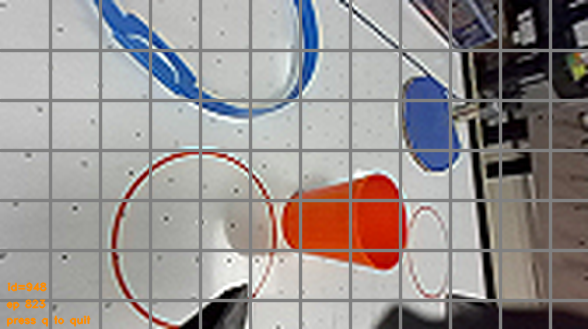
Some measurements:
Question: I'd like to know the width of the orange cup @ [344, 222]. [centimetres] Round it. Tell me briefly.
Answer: Maybe 5 cm.

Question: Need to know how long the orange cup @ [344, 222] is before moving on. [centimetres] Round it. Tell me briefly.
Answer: 10 cm or so.

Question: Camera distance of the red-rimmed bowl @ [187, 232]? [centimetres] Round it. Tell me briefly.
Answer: Looks like 22 cm.

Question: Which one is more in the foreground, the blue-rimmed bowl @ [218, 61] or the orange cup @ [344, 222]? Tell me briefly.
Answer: The orange cup, it seems.

